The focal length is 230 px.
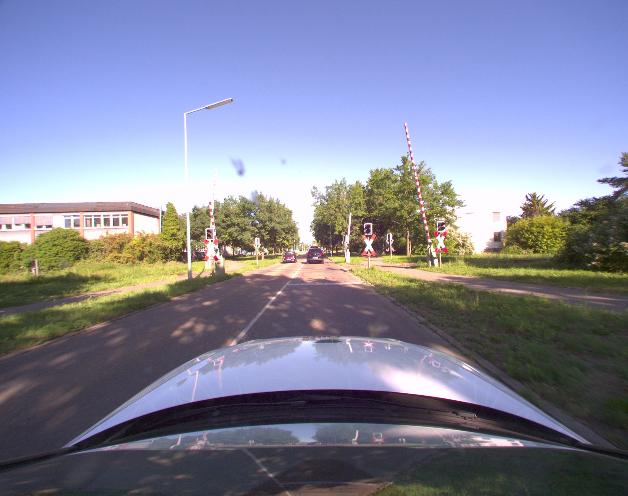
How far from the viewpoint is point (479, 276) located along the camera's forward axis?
9.98 metres

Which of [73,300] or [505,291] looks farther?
[73,300]

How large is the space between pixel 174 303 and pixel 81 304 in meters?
2.51

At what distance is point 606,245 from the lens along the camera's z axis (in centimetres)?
947

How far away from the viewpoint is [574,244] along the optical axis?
1101 cm

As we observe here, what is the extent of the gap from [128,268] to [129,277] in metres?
10.9

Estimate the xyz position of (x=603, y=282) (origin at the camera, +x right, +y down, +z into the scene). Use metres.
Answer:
(8.85, 1.10, 7.30)

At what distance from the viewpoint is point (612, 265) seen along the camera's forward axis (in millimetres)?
9000

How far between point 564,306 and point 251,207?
100 ft

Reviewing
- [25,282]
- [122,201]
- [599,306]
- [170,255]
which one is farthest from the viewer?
[122,201]

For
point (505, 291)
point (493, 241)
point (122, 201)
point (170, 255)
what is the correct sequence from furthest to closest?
point (493, 241) > point (122, 201) > point (170, 255) > point (505, 291)

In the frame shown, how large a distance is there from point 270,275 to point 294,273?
1.59 m

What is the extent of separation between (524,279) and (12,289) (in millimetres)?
23439

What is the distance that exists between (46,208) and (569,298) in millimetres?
49107

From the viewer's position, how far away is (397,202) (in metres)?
26.7

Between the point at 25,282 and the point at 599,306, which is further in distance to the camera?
the point at 25,282

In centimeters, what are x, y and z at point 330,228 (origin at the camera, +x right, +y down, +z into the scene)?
(220, -320, 4195)

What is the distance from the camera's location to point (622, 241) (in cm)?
893

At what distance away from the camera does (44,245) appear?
69.0ft

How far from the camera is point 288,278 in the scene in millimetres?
12498

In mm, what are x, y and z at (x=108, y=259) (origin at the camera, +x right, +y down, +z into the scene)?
(-20854, 1323, 23343)

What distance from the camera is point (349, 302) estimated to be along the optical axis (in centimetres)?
654

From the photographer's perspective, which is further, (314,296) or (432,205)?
(432,205)
